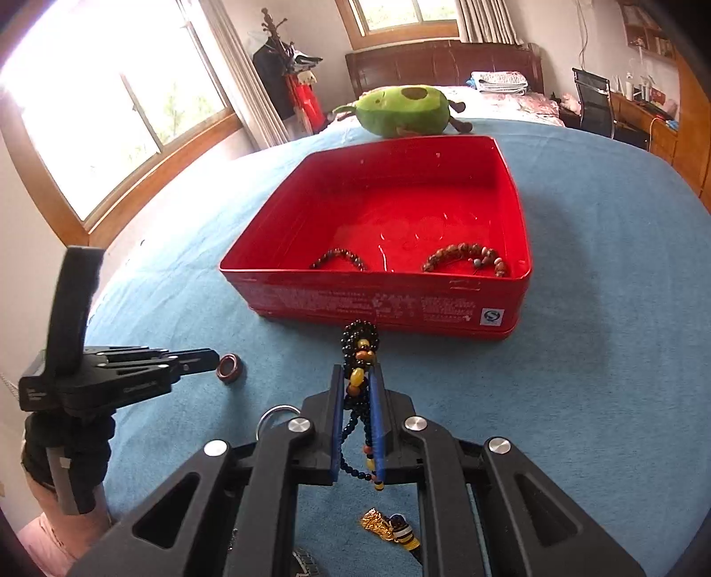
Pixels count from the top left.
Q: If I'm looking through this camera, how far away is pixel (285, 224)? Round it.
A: Roughly 0.32 m.
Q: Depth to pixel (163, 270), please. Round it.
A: Roughly 0.43 m.
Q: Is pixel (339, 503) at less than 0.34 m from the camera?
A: Yes.
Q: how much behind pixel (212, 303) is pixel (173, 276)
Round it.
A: Roughly 0.08 m.
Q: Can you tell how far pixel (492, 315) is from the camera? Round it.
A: Roughly 0.17 m.
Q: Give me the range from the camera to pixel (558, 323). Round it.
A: Roughly 0.18 m.
